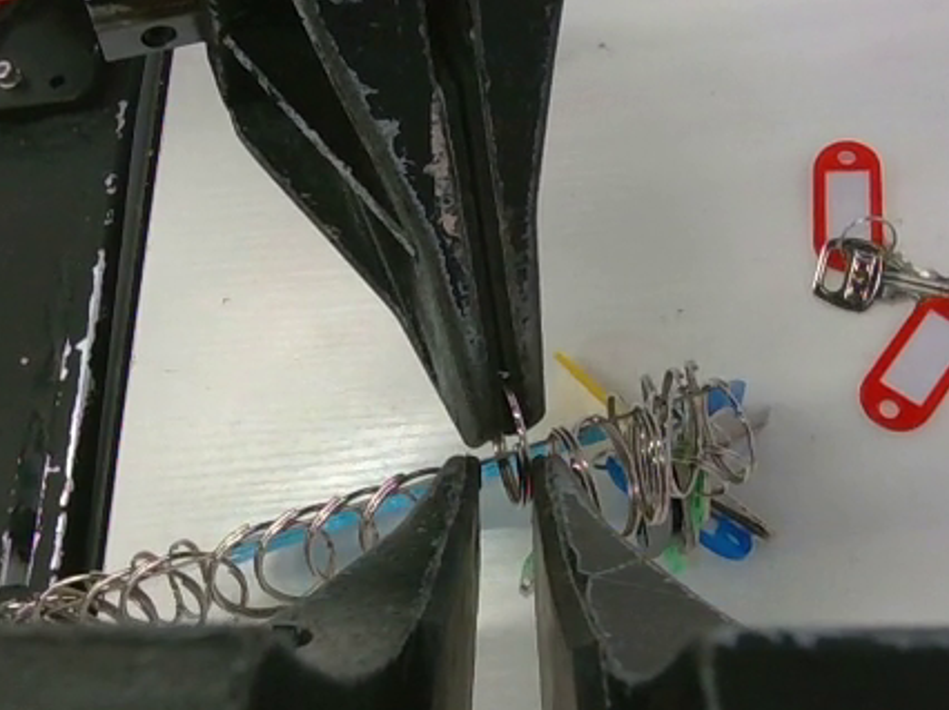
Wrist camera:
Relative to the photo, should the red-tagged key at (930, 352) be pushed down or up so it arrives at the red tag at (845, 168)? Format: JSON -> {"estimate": "up"}
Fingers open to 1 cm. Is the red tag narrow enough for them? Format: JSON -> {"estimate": false}
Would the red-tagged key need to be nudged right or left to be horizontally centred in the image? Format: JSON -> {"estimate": "left"}
